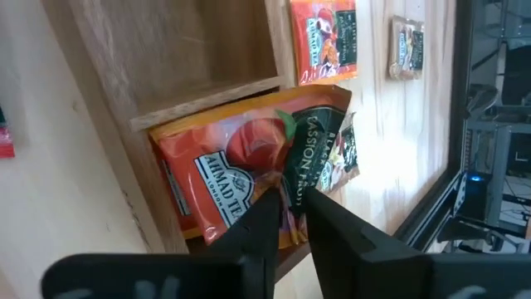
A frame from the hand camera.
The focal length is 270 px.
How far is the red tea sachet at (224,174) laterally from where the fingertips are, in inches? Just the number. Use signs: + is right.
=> -1.0
